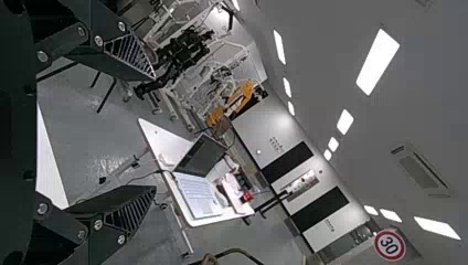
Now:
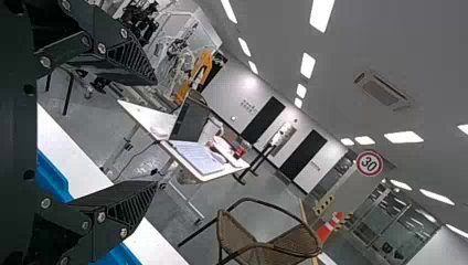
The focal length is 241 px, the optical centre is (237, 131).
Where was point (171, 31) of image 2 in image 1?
[221, 58]
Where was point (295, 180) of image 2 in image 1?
[304, 233]
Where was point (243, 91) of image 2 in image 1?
[275, 128]
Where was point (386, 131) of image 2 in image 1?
[417, 215]
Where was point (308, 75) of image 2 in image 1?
[343, 131]
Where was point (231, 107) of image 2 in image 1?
[259, 141]
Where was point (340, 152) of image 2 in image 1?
[361, 219]
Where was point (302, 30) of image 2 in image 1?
[347, 88]
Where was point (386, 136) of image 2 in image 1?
[416, 219]
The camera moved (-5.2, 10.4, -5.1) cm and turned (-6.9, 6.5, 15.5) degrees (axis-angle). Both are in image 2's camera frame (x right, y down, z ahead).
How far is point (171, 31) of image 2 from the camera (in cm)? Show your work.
Match in image 1: (221, 58)
Lens distortion: small
With the camera's turn undone = (221, 58) rotated by (6.9, -6.5, -15.5) degrees = (168, 35)
Parallax in y = 35 − 31 = 4 px, too small to triangulate
Depth ≈ 610.6 cm
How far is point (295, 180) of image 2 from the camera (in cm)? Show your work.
Match in image 1: (304, 233)
Lens distortion: small
With the camera's turn undone = (304, 233) rotated by (6.9, -6.5, -15.5) degrees = (293, 182)
Parallax in x = 293 − 295 = -2 px, too small to triangulate
Depth ≈ 913.9 cm
